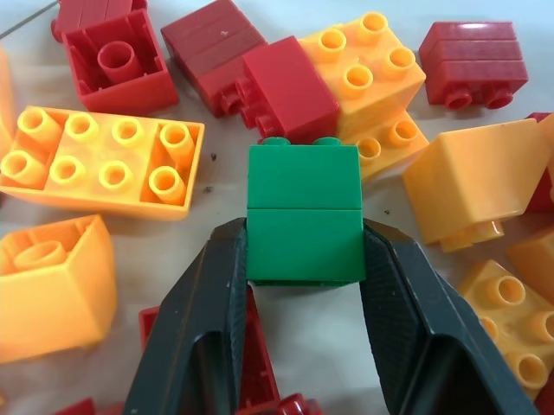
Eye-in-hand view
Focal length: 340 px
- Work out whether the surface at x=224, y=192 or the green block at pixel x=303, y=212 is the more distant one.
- The surface at x=224, y=192 is further.
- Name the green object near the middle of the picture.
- a toy building block
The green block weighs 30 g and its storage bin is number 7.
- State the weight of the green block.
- 30 g
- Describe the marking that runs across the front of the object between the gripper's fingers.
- a horizontal line
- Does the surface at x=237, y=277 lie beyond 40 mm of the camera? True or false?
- True
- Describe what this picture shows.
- A gripper with two dark fingers is around a green toy block, with red and yellow-orange blocks scattered on a pale surface around it.
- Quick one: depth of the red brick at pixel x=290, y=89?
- 105 mm, roughly.
